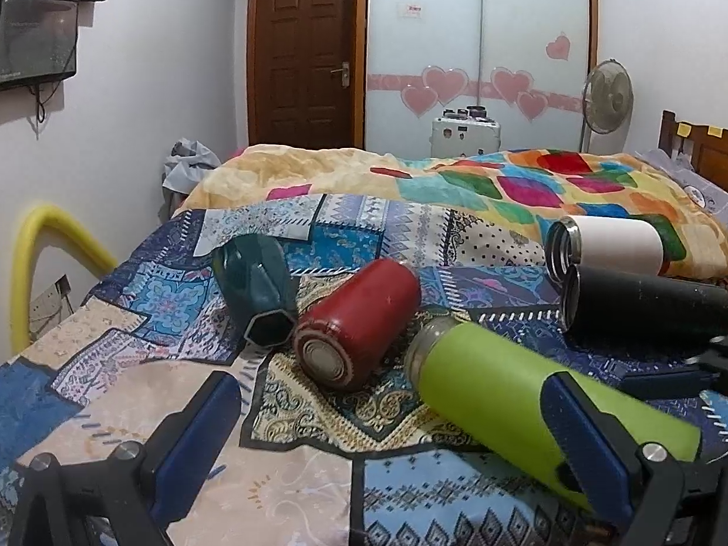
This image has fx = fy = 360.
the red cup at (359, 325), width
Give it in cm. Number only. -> 5.7
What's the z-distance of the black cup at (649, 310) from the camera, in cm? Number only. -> 25.3
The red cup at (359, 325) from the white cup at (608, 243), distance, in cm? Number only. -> 27.8
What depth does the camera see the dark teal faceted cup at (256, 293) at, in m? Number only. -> 0.269
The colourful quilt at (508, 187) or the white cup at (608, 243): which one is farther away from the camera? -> colourful quilt
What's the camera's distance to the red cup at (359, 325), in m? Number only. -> 0.230
